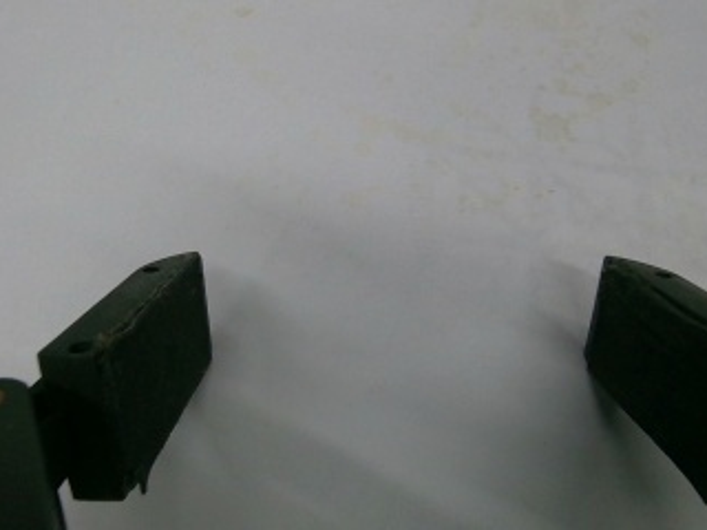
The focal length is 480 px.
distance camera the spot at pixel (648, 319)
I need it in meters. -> 0.075 m
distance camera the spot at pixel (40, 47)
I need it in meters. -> 0.146 m
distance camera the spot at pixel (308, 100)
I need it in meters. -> 0.137 m
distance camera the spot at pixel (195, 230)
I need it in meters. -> 0.117 m
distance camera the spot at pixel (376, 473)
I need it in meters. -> 0.092 m
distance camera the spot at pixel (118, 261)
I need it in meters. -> 0.113 m
